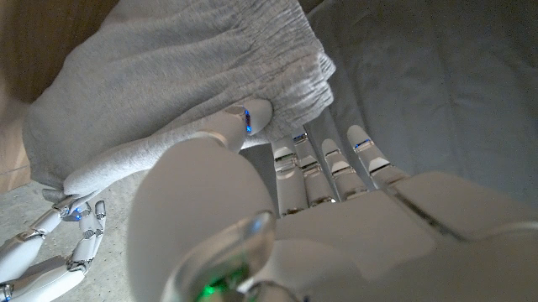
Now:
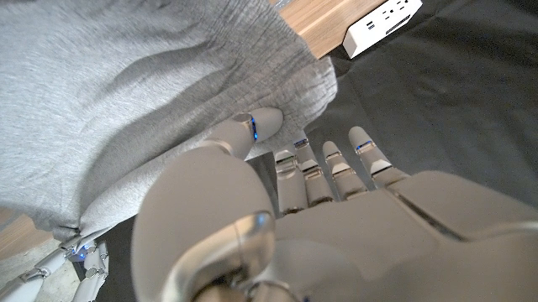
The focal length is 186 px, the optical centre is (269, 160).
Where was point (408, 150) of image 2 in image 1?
[460, 30]
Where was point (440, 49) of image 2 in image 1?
out of view
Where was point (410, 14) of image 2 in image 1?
out of view
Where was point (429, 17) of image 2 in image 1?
out of view
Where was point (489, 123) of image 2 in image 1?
out of view
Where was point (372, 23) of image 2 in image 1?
out of view
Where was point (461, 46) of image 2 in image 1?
out of view
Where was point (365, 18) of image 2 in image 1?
out of view
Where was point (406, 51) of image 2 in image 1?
out of view
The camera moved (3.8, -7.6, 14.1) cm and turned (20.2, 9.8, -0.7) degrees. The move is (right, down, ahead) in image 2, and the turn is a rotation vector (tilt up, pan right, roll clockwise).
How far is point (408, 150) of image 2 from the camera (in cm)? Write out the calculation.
Same point in image 1: (460, 30)
Lens distortion: small, but non-square pixels can throw off triangulation
Depth ≈ 45.1 cm
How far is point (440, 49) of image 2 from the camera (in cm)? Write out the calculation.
Same point in image 1: out of view, so can't triangulate
Depth ≈ 43.1 cm
